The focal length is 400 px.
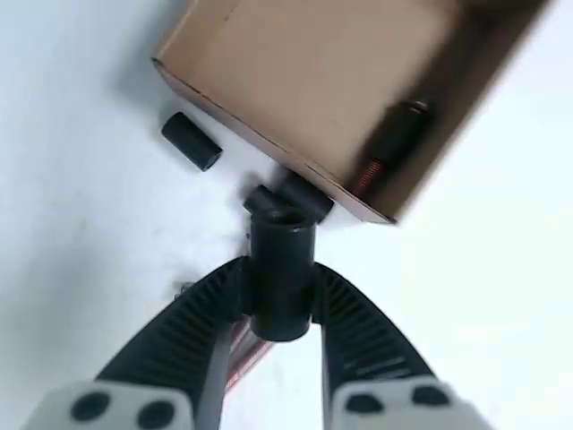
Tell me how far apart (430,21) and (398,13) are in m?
0.021

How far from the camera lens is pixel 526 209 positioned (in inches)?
10.49

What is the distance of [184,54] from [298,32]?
7.4 centimetres

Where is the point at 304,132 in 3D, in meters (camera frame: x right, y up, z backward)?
(0.007, 0.051, -0.247)

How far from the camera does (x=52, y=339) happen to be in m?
0.241

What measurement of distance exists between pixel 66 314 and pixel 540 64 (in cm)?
33.8

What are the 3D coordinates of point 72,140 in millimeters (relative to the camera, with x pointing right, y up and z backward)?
(-128, 43, -234)

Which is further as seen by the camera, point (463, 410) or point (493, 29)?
point (493, 29)

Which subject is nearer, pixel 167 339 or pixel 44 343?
pixel 167 339

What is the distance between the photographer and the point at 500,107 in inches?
10.32

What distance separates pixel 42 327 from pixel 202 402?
0.688ft

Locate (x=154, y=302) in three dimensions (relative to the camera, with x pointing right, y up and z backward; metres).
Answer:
(-0.085, -0.053, -0.246)

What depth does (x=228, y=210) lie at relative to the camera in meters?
0.246

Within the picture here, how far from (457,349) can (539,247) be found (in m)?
0.087

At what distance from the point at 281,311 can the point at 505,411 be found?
0.228 metres

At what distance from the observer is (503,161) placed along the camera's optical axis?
0.263 metres

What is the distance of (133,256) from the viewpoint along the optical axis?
0.243m

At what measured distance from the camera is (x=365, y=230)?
0.255 metres

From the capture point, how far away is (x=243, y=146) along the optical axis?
0.802 ft

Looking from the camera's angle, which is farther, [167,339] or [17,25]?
[17,25]

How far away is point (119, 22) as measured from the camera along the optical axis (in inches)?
9.12
